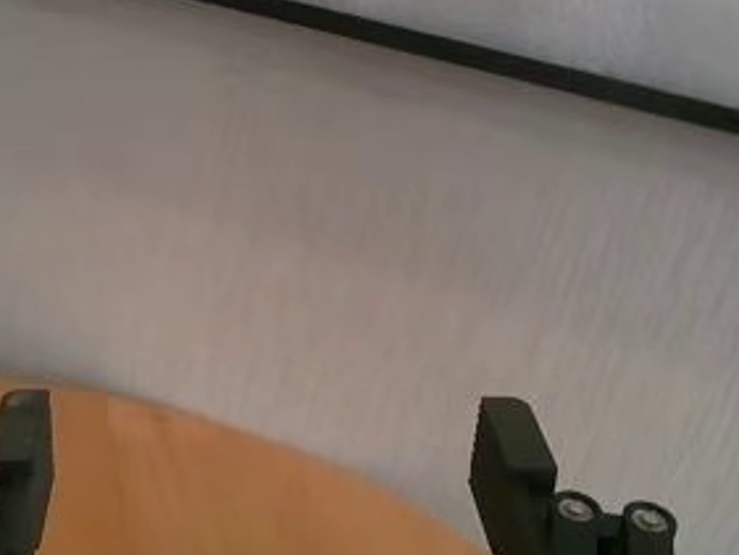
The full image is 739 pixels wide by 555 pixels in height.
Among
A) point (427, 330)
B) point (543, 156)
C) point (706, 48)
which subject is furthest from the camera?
point (427, 330)

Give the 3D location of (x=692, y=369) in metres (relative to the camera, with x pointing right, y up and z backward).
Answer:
(0.157, -0.043, -0.556)

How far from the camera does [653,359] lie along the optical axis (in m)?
0.557

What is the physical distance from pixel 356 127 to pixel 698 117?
0.160 metres

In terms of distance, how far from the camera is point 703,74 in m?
0.484

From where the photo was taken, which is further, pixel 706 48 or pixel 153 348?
pixel 153 348

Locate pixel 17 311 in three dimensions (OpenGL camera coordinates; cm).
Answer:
(-21.1, -2.2, -60.8)

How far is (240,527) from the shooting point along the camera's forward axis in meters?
0.526

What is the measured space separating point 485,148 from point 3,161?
271 millimetres

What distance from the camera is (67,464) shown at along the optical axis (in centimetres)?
53.0

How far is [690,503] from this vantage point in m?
0.581

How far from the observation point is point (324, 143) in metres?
0.544

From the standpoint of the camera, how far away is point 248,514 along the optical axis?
0.539 meters

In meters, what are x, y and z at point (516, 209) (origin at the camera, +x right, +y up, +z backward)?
(0.072, 0.035, -0.541)

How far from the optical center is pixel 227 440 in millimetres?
593

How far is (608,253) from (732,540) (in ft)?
0.537

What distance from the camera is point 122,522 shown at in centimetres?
50.3

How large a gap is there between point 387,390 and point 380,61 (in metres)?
0.180

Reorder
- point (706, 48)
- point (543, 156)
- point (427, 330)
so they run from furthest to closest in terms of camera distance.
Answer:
1. point (427, 330)
2. point (543, 156)
3. point (706, 48)

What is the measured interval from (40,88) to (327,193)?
172 mm

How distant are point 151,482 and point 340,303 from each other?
0.450 feet

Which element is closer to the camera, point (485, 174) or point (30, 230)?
point (485, 174)

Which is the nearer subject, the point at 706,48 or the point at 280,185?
the point at 706,48
